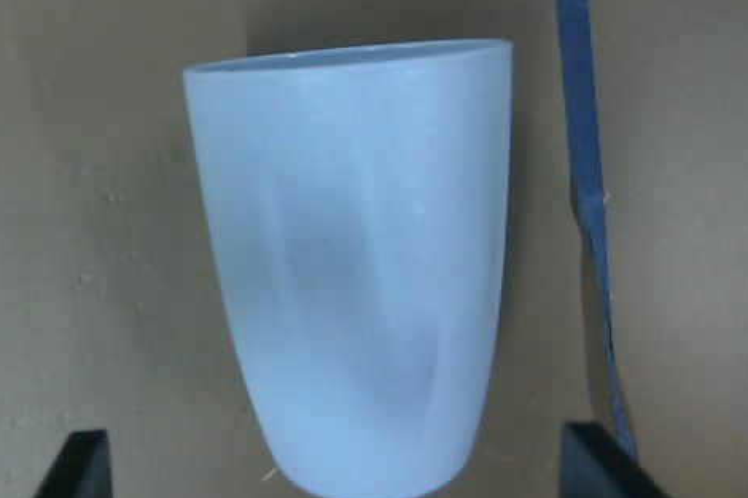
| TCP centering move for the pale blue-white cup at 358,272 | right by 0.7 centimeters; up by 3.5 centimeters |
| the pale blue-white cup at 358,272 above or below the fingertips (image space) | above |
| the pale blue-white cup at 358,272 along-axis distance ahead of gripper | 1.0 centimeters |
